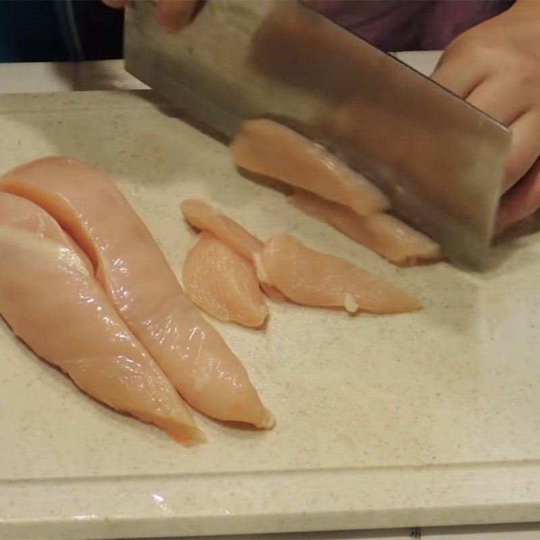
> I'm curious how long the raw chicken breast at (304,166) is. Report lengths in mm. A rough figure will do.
85
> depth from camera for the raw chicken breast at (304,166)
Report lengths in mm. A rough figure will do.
634
